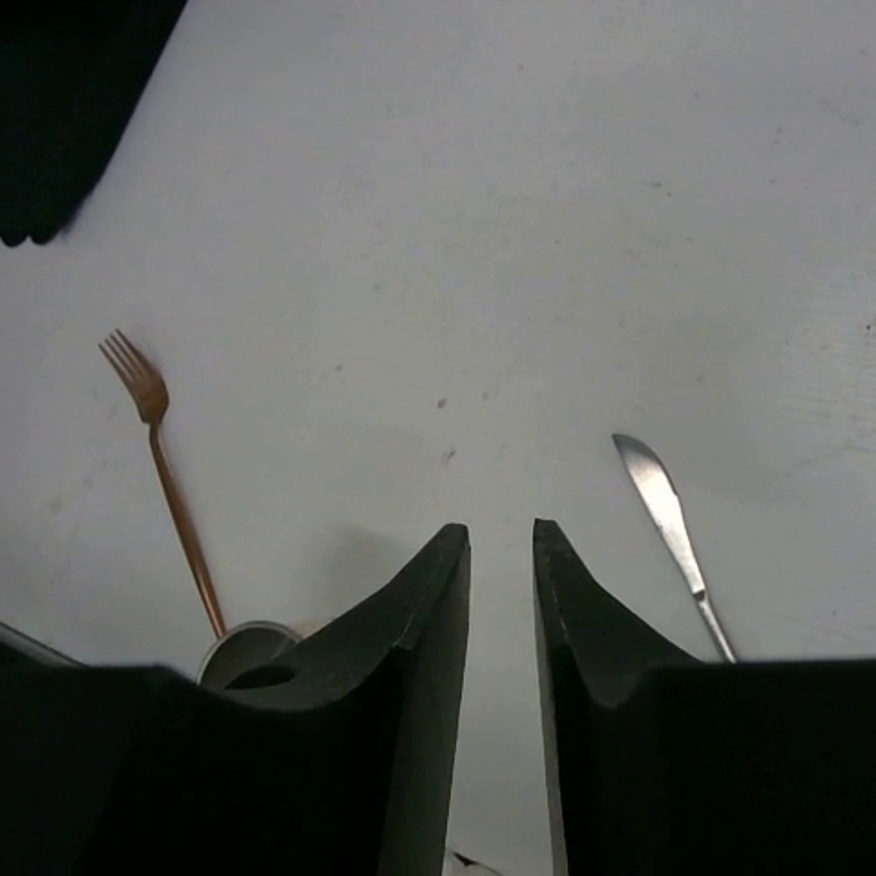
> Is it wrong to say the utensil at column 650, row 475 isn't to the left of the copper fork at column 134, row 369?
no
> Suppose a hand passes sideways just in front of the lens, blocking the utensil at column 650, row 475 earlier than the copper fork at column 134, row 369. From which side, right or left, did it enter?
right
